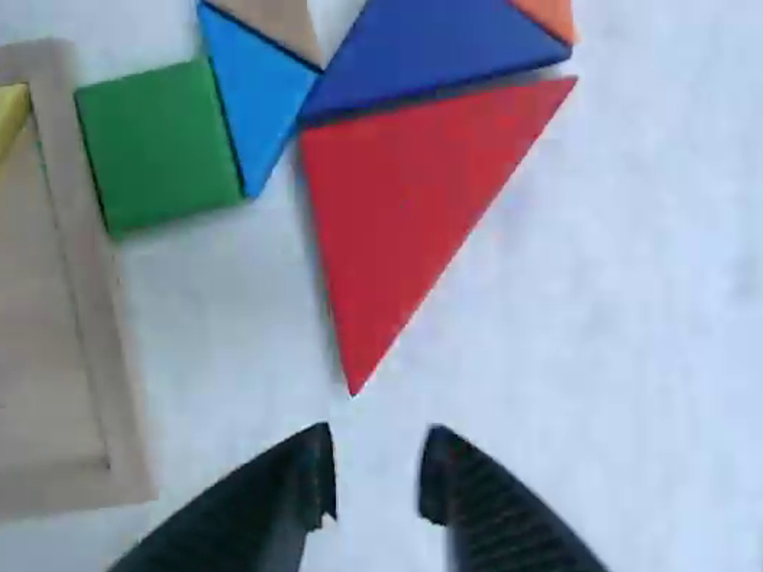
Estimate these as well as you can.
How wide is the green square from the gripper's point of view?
approx. 3.6 cm

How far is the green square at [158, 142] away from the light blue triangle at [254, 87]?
approx. 2.8 cm

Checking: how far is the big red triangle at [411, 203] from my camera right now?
approx. 17.1 cm

